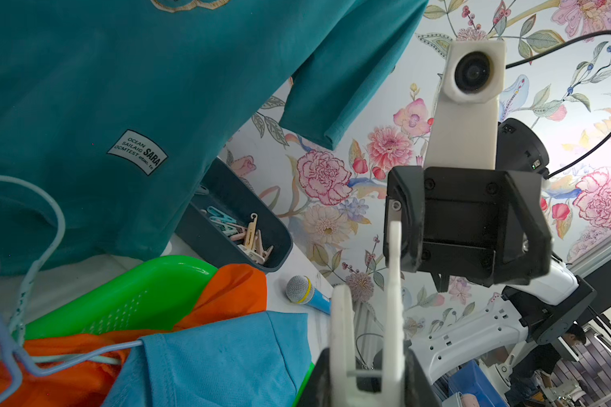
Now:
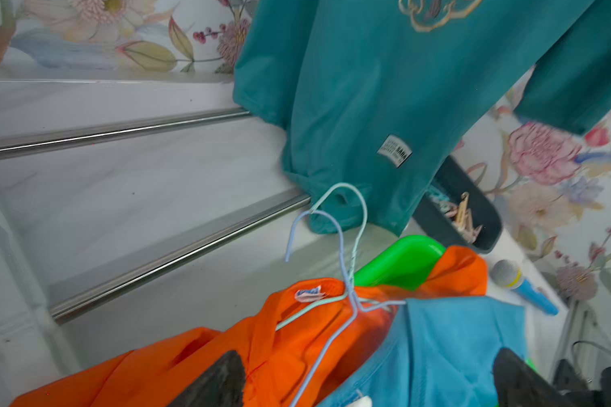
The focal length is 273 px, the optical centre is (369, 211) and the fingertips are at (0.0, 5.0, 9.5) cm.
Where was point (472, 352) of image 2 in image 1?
[246, 377]
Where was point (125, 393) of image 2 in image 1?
out of view
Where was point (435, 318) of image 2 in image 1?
[190, 351]
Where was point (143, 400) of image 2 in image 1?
out of view
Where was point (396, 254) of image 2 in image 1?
[135, 284]
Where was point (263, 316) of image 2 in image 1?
out of view
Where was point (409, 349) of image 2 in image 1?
[147, 402]
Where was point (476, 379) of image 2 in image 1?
out of view
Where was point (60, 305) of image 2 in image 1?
out of view
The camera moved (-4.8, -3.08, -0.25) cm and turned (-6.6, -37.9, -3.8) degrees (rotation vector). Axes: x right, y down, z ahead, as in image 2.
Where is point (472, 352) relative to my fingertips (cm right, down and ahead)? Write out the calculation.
In image 1: (246, 377)
Lens distortion: small
Corrected for the turn = (246, 377) rotated by (6.6, 37.9, 3.8) degrees = (428, 325)
Shift in x = 428 - 472 = -44 px
Pixels from centre = 428 - 369 = 59 px
Depth = (focal length · move right - pixels from centre · move ahead) / shift = (273 · (-4.8) - 59 · (-0.25)) / (-44) = (-1310.4 - (-14.75)) / (-44) = -1295.65 / (-44) = 29.4 cm
Right of the camera ≈ 11.1 cm
Down from the camera ≈ 14.3 cm
From the fingertips = (right, down, depth) - fingertips = (11.1, 14.3, 29.4) - (0.0, 5.0, 9.5) = (11.1, 9.3, 19.9) cm
Between the fingers? no
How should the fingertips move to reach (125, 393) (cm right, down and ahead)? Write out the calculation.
In image 1: out of view, so can't triangulate
Depth by eye ≈ 15.6 cm
Right of the camera ≈ -14.0 cm
Down from the camera ≈ 9.8 cm
From the fingertips = (right, down, depth) - fingertips = (-14.0, 9.8, 15.6) - (0.0, 5.0, 9.5) = (-14.0, 4.8, 6.1) cm
Between the fingers? no
